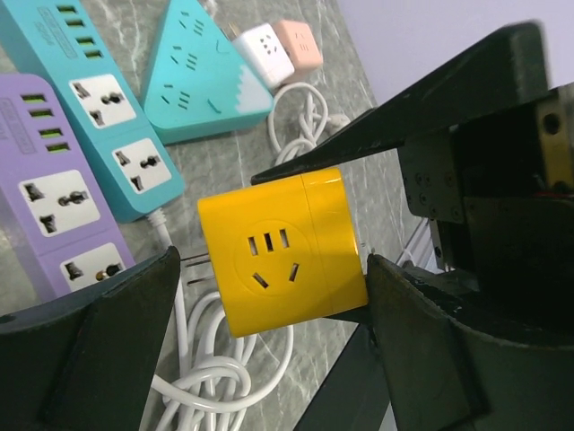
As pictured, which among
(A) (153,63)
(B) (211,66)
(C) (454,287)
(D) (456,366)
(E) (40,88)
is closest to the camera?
(D) (456,366)

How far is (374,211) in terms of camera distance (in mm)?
581

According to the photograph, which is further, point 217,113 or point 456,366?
point 217,113

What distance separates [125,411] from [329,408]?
33.3 cm

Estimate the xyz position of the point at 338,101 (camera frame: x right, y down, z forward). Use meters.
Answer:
(0.086, -0.190, 0.572)

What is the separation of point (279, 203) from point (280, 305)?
41 millimetres

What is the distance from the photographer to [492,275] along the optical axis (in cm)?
13.3

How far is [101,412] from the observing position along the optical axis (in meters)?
0.088

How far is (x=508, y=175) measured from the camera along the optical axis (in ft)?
0.416

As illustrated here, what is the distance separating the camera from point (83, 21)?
0.240 metres

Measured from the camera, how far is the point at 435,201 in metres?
0.161

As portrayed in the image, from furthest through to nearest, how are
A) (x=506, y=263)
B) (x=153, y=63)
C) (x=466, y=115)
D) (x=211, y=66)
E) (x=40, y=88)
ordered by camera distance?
(x=211, y=66) > (x=153, y=63) > (x=40, y=88) > (x=506, y=263) > (x=466, y=115)

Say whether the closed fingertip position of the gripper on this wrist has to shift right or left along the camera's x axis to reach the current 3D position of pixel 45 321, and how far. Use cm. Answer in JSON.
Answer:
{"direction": "left", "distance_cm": 4.5}

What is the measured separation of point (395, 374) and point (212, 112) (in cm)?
25.5

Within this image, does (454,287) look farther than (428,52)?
No

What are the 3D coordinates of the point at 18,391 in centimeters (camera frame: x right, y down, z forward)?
(-4.7, 3.1, 6.2)

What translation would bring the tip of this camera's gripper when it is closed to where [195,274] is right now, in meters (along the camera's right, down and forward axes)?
(-0.070, 0.030, 0.145)

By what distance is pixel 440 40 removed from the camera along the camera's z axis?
24.41 inches

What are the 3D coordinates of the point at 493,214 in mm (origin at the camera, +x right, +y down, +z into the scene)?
(74, -1, 125)

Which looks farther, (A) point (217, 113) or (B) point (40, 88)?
(A) point (217, 113)

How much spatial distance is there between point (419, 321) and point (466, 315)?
0.039 feet

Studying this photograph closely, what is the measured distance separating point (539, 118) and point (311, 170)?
0.264 feet

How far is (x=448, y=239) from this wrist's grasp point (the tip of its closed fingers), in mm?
92

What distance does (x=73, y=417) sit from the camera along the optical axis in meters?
0.078

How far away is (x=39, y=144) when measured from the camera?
202mm

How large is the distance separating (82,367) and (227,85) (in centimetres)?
28.3

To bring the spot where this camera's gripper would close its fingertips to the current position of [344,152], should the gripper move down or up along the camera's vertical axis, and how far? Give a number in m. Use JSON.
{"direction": "up", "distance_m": 0.044}
